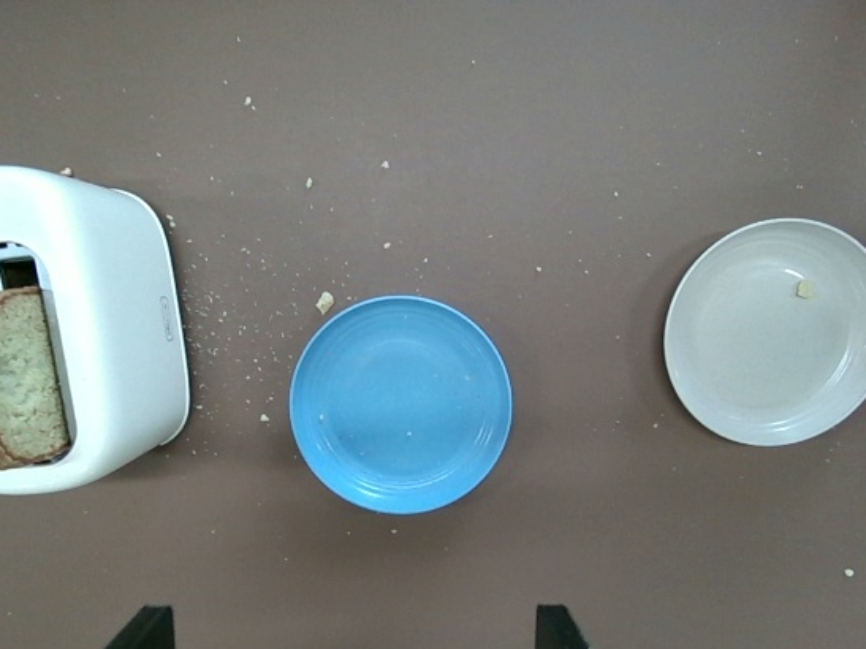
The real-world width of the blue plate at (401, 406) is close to 199 mm.
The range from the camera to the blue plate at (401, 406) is 566 mm.
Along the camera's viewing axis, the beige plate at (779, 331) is 536 mm out.
